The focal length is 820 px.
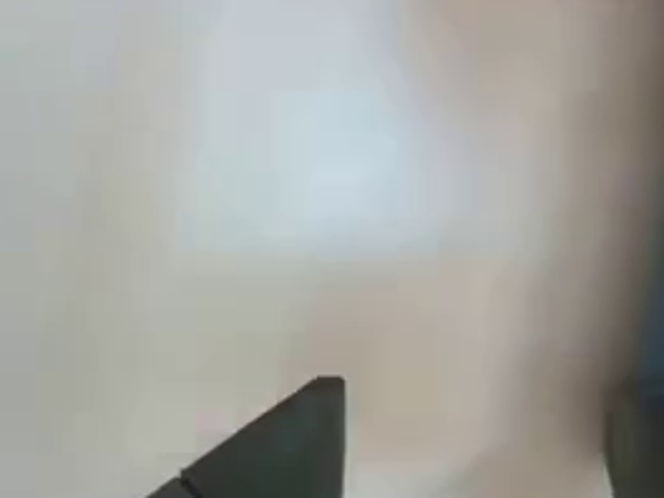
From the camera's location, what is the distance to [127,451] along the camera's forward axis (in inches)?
6.95

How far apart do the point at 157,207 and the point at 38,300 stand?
0.030m

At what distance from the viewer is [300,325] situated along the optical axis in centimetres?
18.4

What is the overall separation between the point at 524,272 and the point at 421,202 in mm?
32

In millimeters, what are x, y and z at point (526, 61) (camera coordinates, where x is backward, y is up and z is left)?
(-195, 45, -47)

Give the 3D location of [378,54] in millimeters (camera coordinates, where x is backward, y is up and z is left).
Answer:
(-186, 44, -11)

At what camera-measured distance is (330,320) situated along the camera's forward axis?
0.610 ft

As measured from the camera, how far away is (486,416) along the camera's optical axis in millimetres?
196

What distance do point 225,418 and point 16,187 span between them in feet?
0.212

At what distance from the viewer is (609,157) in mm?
202

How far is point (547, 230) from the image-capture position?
198 millimetres

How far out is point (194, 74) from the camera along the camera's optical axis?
0.177 m

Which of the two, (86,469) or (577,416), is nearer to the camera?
(86,469)

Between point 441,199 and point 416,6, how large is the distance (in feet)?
0.147

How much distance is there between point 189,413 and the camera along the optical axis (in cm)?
17.9

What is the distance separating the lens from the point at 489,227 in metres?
0.195

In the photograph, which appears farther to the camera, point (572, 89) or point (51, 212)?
point (572, 89)

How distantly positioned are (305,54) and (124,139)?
0.043m

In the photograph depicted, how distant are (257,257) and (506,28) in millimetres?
80

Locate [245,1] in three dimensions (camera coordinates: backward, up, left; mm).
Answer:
(-178, 53, 18)
